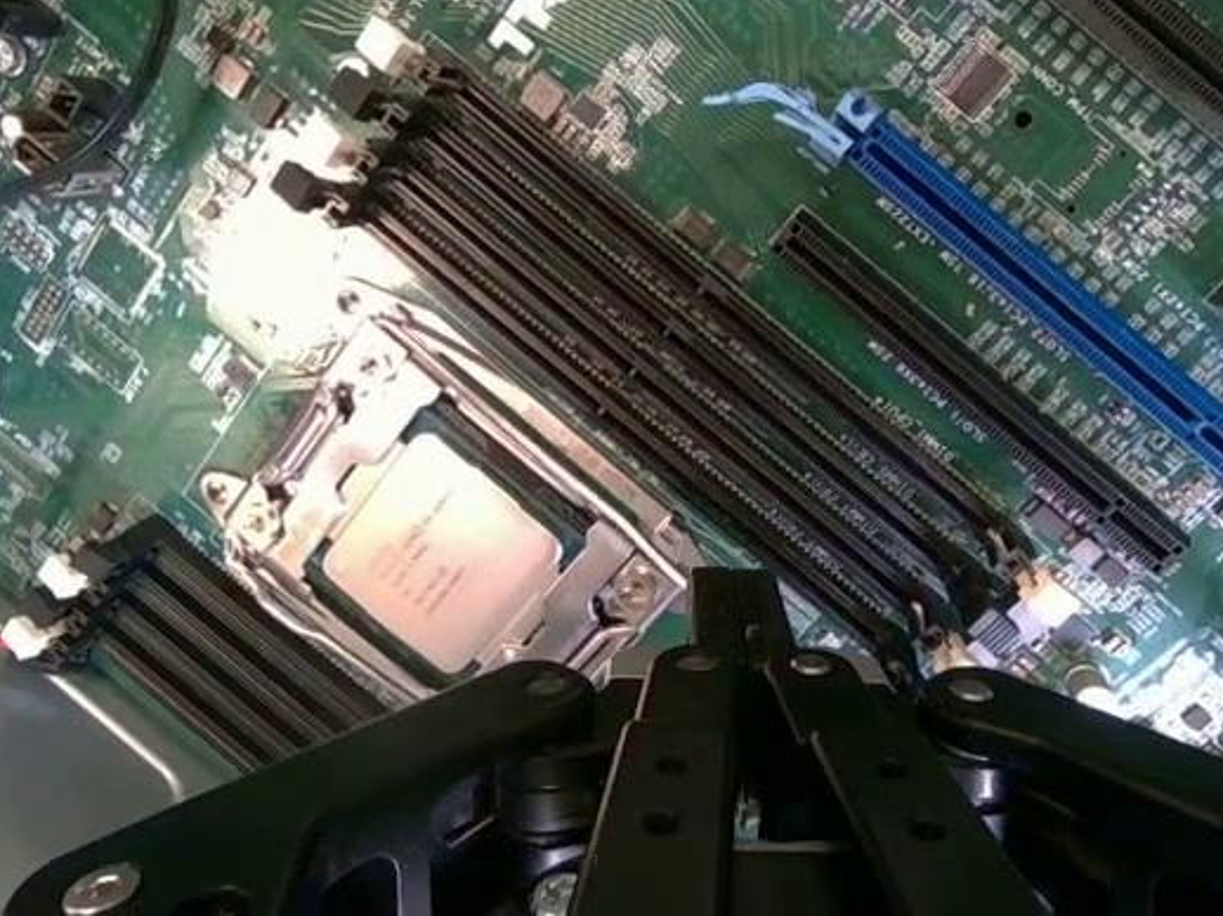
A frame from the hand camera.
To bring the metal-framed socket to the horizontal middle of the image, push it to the right.
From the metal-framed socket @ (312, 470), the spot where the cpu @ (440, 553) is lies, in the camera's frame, 2.8 cm right, 1.6 cm down and 0.4 cm back.
